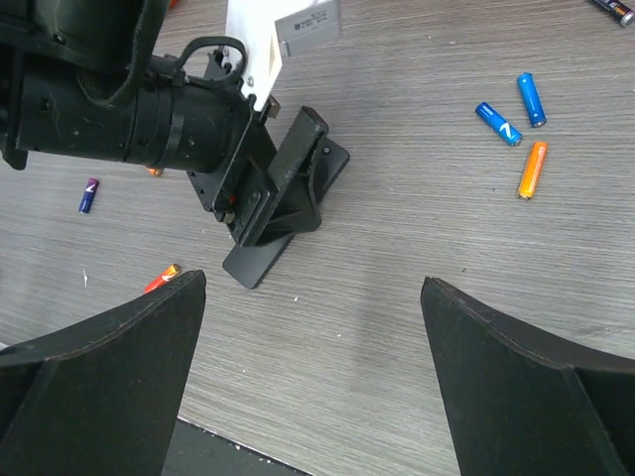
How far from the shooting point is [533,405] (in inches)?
2.88

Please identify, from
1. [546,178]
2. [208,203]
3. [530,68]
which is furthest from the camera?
[530,68]

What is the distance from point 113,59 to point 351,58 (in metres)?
0.25

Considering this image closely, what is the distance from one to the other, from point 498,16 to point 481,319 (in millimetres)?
320

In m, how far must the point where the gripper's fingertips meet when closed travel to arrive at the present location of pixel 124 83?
0.13

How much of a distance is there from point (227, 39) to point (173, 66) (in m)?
0.03

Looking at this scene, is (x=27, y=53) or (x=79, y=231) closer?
(x=27, y=53)

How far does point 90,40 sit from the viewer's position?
0.16 m

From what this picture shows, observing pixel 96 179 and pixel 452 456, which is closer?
pixel 452 456

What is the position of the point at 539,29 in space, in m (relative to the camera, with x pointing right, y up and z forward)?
(0.175, 0.165, 0.305)

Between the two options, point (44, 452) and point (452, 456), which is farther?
point (452, 456)

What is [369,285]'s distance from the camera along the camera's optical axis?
31.0cm

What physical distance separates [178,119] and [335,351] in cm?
20.4

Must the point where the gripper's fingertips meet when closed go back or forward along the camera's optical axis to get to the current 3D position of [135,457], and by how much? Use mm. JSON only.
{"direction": "back", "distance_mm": 54}

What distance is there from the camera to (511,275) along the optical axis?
0.894 feet

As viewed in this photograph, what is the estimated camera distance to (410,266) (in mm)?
301

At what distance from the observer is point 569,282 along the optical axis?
0.847 feet

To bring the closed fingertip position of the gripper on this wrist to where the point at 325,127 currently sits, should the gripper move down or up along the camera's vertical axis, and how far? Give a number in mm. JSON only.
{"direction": "up", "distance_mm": 81}

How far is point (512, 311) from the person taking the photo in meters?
0.27

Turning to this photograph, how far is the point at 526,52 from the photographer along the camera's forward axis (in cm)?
30.4

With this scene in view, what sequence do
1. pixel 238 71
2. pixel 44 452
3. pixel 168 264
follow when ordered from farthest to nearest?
1. pixel 168 264
2. pixel 238 71
3. pixel 44 452

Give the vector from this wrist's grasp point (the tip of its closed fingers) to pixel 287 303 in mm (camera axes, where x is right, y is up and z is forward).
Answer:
(-25, -39, 185)

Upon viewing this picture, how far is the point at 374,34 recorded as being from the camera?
36.4 cm

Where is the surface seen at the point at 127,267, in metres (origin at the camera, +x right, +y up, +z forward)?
(-0.207, -0.032, 0.417)

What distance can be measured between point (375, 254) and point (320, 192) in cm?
7.3

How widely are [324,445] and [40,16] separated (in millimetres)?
307

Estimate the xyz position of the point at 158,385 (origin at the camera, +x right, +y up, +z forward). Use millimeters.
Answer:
(-45, -42, 109)
